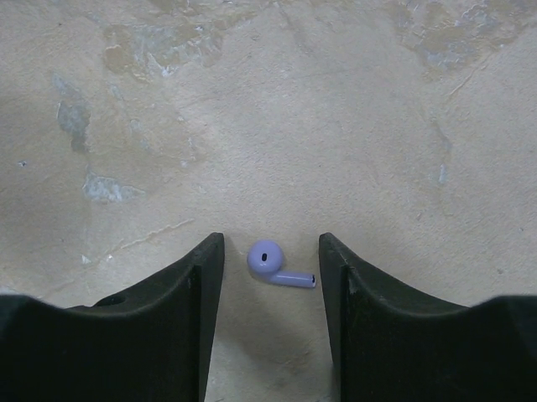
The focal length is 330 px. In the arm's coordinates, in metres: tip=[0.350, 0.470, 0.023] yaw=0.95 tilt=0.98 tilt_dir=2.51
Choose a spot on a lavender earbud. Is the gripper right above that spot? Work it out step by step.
Lavender earbud: pixel (265, 255)
Going straight down, the gripper lands at: (271, 240)
Gap right in the picture ≈ -0.003 m
Gap up in the picture ≈ -0.007 m
Picture right, in the arm's axes = (cos(yaw), sin(yaw)) = (cos(0.95), sin(0.95)) = (0.582, 0.813)
Picture up, in the arm's axes = (-sin(yaw), cos(yaw)) = (-0.813, 0.582)
Move = gap right × picture right + gap up × picture up = -0.003 × (0.582, 0.813) + (-0.007) × (-0.813, 0.582) = (0.004, -0.007) m
Goal = tip + move = (0.350, 0.470) + (0.004, -0.007) = (0.354, 0.463) m
Length of the move = √(0.004² + (-0.007)²) = 0.008 m
Lined up (within 0.02 m)? 0.008 < 0.02, so yes
